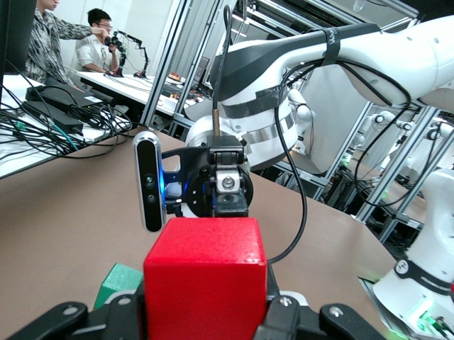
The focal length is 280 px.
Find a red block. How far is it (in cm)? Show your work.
Position in the image: (206, 263)
Edges: (144, 278), (265, 278)
Size in pixels = 265 - 144 = 121 px
Physical size ≈ 5.0 cm
Depth = focal length * physical size / size in pixels = 280 * 5.0 / 121 = 11.6 cm
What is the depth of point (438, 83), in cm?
44.1
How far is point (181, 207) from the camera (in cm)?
30.9
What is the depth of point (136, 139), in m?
0.280
